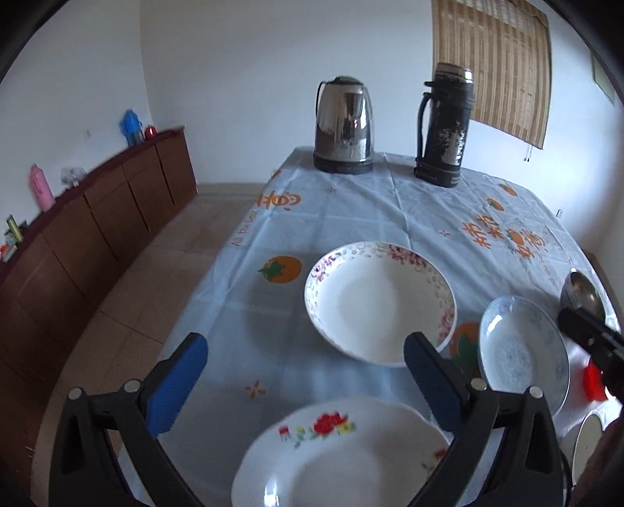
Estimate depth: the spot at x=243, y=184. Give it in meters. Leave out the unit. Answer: 2.152
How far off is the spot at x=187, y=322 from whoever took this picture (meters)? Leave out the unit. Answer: 0.259
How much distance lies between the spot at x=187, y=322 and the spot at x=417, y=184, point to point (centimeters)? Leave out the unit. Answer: 56.6
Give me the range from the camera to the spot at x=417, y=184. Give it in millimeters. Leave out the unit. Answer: 520
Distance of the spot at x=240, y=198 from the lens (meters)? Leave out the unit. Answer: 2.183
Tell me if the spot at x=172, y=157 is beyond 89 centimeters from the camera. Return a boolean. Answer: true
